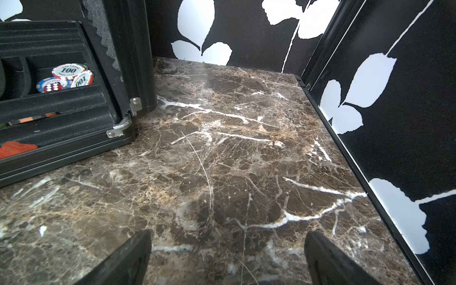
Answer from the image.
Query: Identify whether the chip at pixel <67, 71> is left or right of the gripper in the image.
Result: Left for the chip at pixel <67, 71>.
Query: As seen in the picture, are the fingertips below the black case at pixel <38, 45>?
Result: Yes.
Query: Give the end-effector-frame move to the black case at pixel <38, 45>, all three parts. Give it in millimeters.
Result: 317 millimetres left, 111 millimetres up and 246 millimetres forward to get there.
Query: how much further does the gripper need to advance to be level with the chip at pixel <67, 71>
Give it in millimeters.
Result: 203 millimetres along the approach axis.
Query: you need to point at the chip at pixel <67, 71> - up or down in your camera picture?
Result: Nudge it up.
